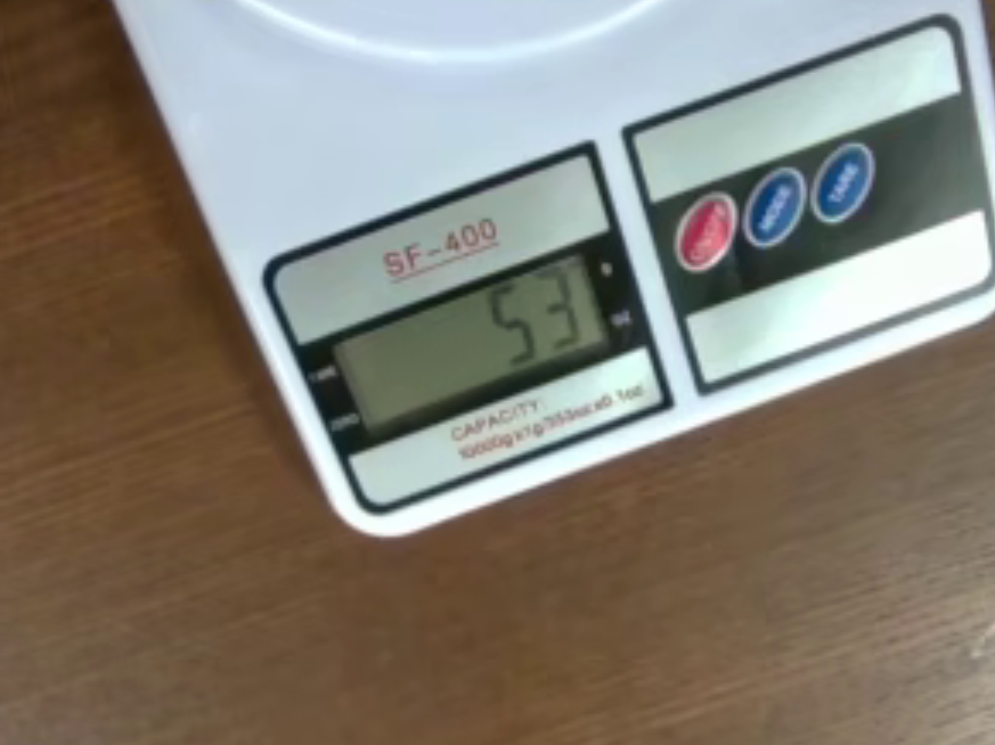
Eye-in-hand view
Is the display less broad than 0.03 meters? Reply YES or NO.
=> YES.
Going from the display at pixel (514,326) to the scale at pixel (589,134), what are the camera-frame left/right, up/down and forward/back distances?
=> Right by 0.015 meters, then up by 0.035 meters, then back by 0.011 meters.
